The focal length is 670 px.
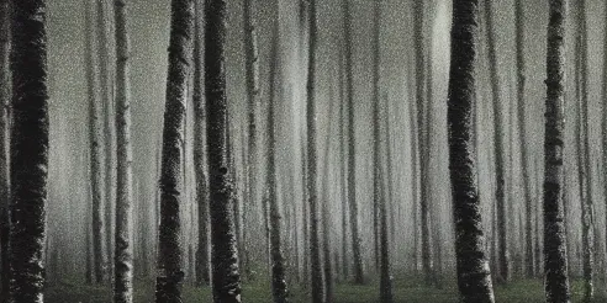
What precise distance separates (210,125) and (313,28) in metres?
9.66

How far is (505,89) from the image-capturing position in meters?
36.4

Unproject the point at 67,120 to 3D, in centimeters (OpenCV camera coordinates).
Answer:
(-1275, -168, 3884)

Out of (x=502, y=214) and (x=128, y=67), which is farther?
(x=502, y=214)

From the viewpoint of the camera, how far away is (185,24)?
347 inches

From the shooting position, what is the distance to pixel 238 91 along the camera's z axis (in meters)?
31.0

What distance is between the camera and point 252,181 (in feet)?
81.4

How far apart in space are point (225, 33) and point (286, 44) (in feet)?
62.6

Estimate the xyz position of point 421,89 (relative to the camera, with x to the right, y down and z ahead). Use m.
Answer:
(4.20, -2.21, 23.58)

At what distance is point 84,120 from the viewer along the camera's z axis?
40497 mm

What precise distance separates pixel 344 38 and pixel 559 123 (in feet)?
48.8

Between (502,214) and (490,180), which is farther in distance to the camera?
(490,180)

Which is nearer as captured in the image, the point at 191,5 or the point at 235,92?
the point at 191,5

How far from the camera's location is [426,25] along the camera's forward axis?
2506 centimetres

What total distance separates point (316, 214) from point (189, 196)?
1982 centimetres

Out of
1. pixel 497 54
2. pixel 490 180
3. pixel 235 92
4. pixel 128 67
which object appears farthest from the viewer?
pixel 490 180

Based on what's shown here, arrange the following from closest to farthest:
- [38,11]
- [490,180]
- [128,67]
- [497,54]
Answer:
[38,11] < [128,67] < [497,54] < [490,180]

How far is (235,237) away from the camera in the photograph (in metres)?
8.69

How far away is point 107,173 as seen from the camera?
26133mm

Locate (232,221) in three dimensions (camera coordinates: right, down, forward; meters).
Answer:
(-0.88, 0.89, 8.70)

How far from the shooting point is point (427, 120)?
24466mm

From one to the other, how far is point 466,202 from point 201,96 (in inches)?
415

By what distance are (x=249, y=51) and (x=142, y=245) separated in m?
25.3
